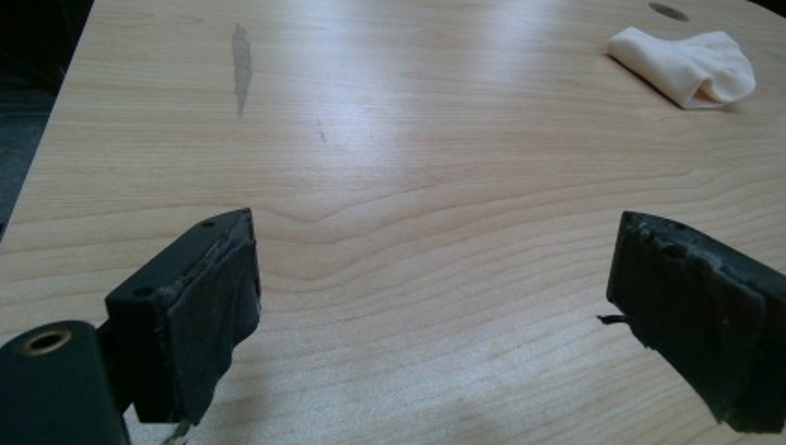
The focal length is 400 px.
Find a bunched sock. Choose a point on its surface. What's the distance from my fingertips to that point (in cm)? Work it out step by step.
Where the fingertips would meet: at (427, 249), depth ~ 11.4 cm
Bunched sock: at (684, 63), depth ~ 28.4 cm
Forward = object depth - fingertip depth = 28.4 - 11.4 = 17.0 cm
Right of the fingertips ~ 19.8 cm
Down from the fingertips ~ -12.1 cm
Distance = sqrt(forward**2 + right**2 + down**2) = sqrt(17.0**2 + 19.8**2 + (-12.1)**2) = 28.8 cm
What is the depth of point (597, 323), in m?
0.14
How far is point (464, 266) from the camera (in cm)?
15.0
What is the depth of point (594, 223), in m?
0.18
